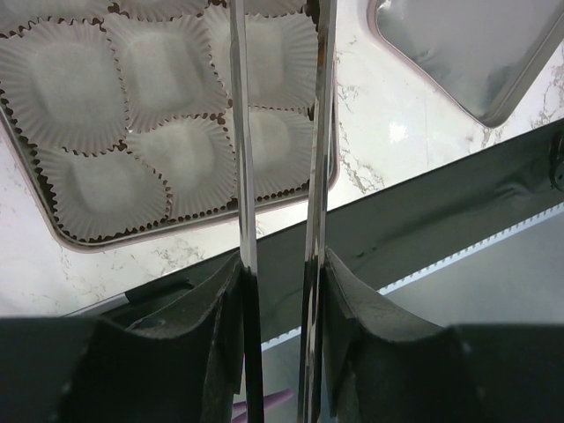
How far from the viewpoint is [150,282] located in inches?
11.42

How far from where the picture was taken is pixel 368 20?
25.7cm

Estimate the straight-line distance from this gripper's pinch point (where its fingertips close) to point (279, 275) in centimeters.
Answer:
18.4

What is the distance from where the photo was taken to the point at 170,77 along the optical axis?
222 millimetres

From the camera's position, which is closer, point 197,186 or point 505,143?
point 197,186

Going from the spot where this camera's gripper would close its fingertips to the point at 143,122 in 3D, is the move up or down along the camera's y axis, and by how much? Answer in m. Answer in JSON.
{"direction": "up", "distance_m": 0.074}

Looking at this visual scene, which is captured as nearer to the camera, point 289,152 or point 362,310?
point 362,310

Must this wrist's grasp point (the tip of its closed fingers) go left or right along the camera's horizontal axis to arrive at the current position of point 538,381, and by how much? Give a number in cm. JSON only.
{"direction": "right", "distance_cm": 2.4}

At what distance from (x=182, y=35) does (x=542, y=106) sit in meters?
0.360

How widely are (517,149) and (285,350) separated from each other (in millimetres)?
331

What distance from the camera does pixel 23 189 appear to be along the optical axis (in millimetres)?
228

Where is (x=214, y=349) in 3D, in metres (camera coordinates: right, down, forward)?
(-0.014, 0.027, 0.069)

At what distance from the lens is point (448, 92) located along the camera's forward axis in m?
0.307

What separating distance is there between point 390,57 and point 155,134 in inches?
7.57

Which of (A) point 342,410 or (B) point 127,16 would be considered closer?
(A) point 342,410

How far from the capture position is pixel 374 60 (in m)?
0.273

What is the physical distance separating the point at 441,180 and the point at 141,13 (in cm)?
29.6

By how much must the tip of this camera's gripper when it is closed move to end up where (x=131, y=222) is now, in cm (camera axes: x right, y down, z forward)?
(-10.2, -1.2, 8.0)

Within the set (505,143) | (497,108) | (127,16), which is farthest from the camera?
(505,143)

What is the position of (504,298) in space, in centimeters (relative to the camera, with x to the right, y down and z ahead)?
(30.5, 12.0, 47.8)

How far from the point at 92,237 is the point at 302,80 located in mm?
171

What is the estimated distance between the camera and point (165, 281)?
295mm

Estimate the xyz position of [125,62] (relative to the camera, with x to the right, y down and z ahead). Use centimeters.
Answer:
(-9.8, -9.1, 20.6)

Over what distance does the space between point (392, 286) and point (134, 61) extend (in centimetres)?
32.8

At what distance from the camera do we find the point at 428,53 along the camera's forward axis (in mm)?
284

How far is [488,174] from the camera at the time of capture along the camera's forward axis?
36.6 centimetres

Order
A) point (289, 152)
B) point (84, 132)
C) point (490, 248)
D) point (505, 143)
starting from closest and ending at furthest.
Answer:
1. point (84, 132)
2. point (289, 152)
3. point (505, 143)
4. point (490, 248)
